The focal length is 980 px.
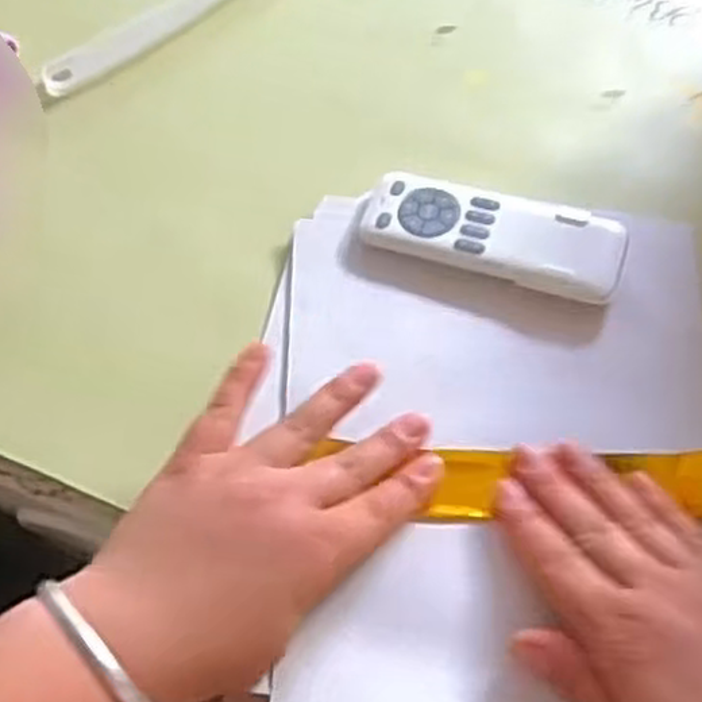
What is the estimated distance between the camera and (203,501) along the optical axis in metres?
0.364

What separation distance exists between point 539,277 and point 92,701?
0.267 meters

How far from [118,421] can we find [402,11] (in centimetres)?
30.0

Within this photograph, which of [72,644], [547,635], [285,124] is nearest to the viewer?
[72,644]

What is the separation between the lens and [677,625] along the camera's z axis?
0.350 m

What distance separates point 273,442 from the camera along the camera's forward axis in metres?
0.402

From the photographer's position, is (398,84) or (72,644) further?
(398,84)

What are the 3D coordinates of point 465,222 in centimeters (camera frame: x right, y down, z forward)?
(5.6, -6.4, 48.3)

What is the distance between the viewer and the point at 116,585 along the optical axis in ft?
1.148

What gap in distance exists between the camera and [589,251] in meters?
0.469

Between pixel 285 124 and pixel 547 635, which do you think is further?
pixel 285 124

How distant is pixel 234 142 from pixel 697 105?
253 millimetres

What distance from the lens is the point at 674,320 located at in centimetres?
45.7

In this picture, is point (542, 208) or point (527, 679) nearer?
point (527, 679)

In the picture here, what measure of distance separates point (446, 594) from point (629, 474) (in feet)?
0.304

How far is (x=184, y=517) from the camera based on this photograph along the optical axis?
1.187 feet

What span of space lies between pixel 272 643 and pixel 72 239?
23.9 centimetres

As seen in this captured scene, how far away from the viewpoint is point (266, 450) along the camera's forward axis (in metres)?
0.399

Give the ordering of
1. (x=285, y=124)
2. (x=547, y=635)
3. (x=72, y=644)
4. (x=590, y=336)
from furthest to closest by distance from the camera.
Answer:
(x=285, y=124)
(x=590, y=336)
(x=547, y=635)
(x=72, y=644)

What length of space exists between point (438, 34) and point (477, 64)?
0.112 ft

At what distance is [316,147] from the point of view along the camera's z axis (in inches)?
20.60

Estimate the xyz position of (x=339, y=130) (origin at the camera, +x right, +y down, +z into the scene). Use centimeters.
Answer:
(-0.6, -12.0, 52.9)

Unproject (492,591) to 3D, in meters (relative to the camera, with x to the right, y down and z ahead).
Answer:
(0.056, 0.095, 0.398)
